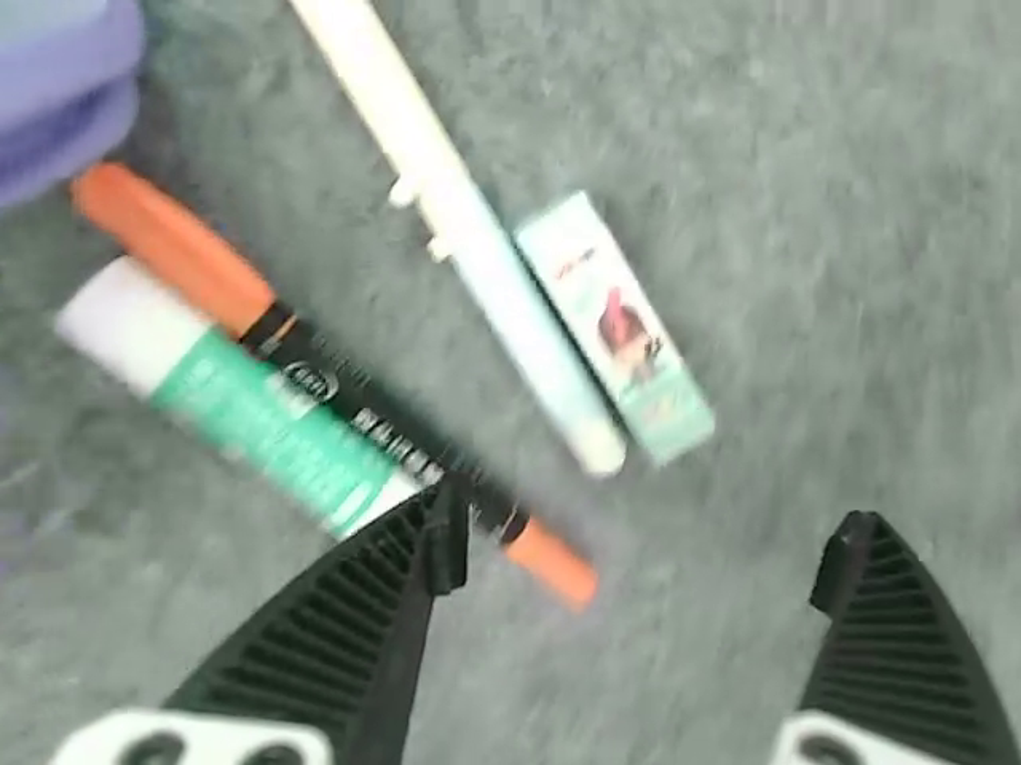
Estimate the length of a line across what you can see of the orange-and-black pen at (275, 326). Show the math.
Real size ≈ 14.5 cm
Edge pixels: (87, 173), (596, 588)
Size in the image = √((596 - 87)² + (588 - 173)²) = 657 px
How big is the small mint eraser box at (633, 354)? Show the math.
Real size ≈ 6.3 cm
Edge pixels: (546, 210), (691, 449)
Size in the image = √((691 - 546)² + (449 - 210)²) = 280 px
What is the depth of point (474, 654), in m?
0.191
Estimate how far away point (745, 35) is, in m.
0.154
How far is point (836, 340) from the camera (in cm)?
17.6
